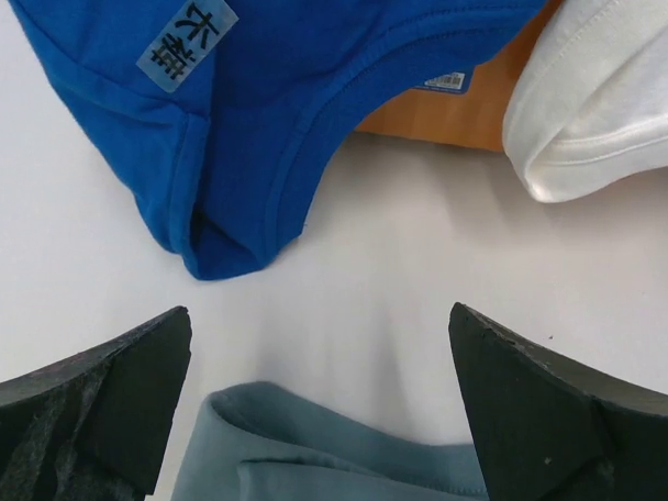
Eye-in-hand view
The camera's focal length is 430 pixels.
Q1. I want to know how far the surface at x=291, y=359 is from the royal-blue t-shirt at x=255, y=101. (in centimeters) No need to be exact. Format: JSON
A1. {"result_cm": 12}

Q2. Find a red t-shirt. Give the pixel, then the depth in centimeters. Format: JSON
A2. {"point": null, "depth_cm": null}

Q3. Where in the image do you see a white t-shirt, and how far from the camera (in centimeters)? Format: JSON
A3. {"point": [607, 101], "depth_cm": 17}

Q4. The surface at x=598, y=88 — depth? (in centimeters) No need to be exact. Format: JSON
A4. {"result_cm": 17}

